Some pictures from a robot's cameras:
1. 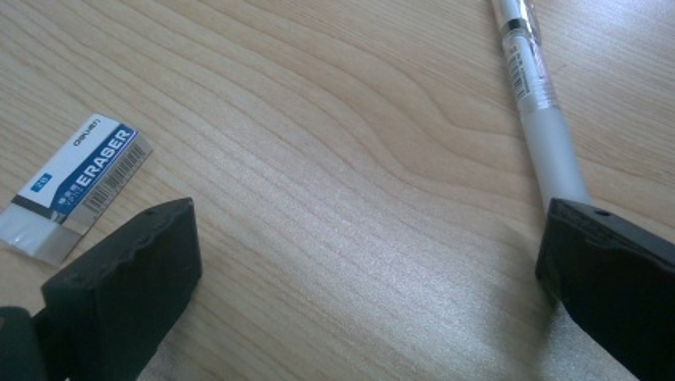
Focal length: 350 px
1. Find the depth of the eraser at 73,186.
9.7 cm
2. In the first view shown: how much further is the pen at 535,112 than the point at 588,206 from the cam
3.5 cm
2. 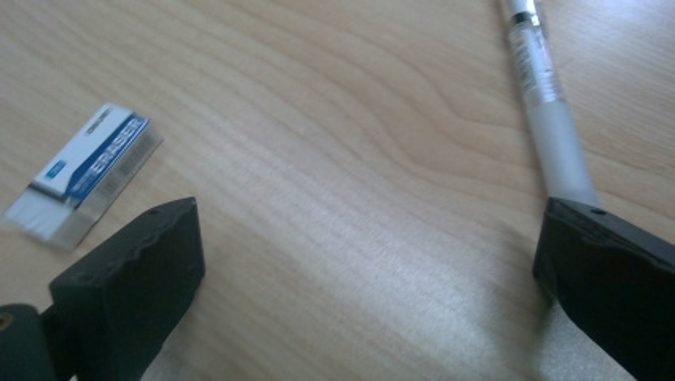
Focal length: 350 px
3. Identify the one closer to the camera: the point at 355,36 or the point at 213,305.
the point at 213,305
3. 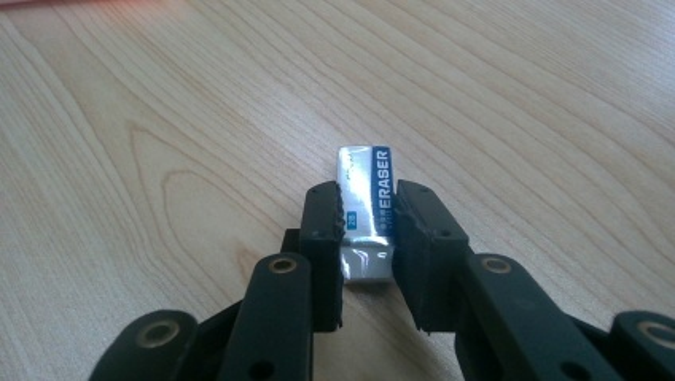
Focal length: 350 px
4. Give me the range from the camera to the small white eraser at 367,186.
9.1 cm
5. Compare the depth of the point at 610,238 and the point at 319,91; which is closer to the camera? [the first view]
the point at 610,238
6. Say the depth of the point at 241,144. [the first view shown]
11.6 cm
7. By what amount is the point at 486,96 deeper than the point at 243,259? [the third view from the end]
2.6 cm
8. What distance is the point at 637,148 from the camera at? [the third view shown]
12.0 cm
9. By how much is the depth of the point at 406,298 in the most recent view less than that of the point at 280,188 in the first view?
2.7 cm
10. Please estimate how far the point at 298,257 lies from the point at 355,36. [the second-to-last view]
9.2 cm
